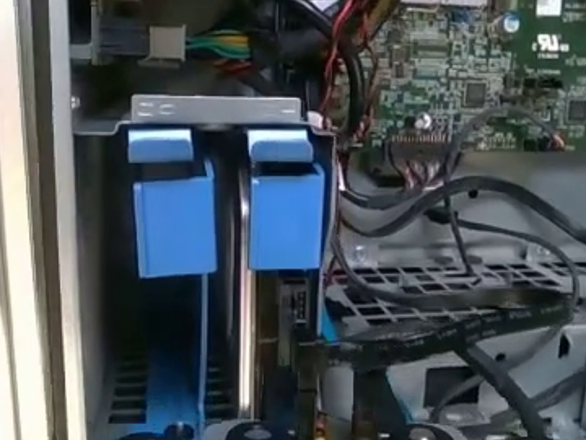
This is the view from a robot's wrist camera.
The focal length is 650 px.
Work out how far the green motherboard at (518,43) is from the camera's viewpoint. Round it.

32 centimeters

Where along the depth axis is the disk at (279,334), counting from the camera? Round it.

19 centimeters

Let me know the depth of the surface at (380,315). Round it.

27 centimeters

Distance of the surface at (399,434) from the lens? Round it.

11 centimeters

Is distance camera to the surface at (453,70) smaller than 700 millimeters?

yes

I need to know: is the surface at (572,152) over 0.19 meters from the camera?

yes

